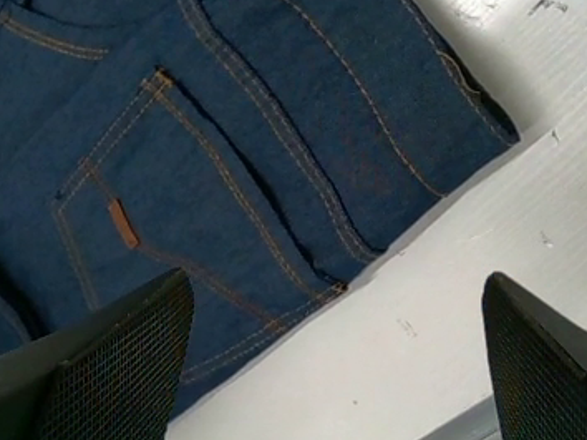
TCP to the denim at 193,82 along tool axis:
6.7in.
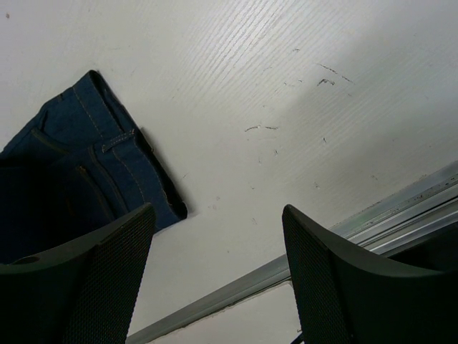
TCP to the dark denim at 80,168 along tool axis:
7.5in.
